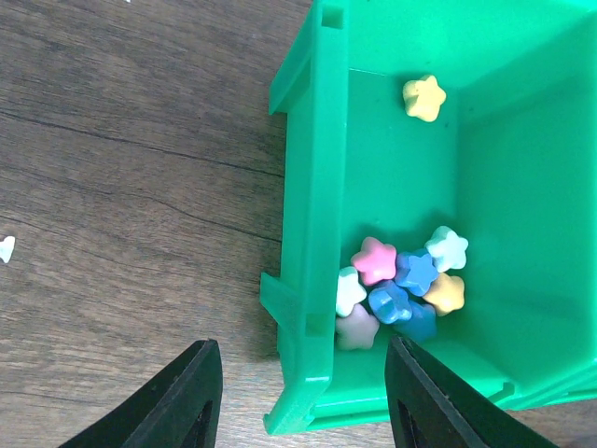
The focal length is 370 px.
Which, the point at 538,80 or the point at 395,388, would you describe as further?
the point at 538,80

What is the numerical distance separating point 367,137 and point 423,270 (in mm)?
73

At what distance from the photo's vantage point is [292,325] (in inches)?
4.41

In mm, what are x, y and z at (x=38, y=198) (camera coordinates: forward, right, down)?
(152, -111, -12)

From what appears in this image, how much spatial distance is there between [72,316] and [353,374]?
12.3cm

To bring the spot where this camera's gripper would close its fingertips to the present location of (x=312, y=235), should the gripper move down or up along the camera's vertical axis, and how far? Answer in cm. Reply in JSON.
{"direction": "up", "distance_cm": 3.2}

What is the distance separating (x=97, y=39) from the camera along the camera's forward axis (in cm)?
16.0

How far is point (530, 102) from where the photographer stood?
0.533 feet

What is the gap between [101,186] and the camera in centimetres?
15.9

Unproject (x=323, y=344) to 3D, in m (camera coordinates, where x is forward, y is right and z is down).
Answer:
(0.104, 0.006, 0.033)

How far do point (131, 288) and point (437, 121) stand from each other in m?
0.177

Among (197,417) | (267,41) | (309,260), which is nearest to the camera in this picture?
(197,417)

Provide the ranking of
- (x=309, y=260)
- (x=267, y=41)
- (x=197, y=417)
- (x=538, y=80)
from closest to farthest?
1. (x=197, y=417)
2. (x=309, y=260)
3. (x=538, y=80)
4. (x=267, y=41)

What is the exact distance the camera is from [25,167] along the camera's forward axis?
0.151 meters

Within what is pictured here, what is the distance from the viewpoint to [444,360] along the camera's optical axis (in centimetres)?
17.3

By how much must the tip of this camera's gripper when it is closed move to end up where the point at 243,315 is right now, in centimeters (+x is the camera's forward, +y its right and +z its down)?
(8.0, -2.9, 0.7)

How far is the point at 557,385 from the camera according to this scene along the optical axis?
0.149 m

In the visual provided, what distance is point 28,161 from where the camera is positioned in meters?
0.152

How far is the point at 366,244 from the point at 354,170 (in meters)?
0.038

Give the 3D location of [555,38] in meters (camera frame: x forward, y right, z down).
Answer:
(0.151, 0.106, -0.079)

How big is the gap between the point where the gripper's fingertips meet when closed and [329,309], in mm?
16

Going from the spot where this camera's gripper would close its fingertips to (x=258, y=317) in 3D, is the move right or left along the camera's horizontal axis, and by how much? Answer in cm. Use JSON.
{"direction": "left", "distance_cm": 2.2}

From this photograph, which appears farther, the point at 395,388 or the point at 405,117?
the point at 405,117

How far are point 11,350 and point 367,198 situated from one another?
17.1 cm

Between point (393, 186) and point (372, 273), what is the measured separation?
4.9cm

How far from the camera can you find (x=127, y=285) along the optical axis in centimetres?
16.1
